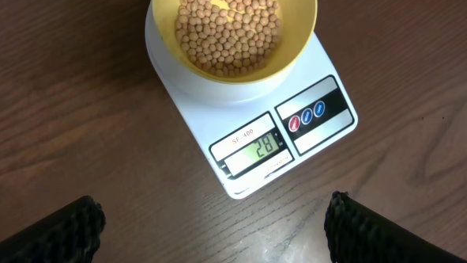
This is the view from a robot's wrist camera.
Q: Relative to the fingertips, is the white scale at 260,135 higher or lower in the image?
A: higher
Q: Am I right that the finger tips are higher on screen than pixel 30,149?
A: no
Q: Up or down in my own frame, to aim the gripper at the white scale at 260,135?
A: down
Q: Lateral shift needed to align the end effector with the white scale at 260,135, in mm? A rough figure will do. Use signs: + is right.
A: 42
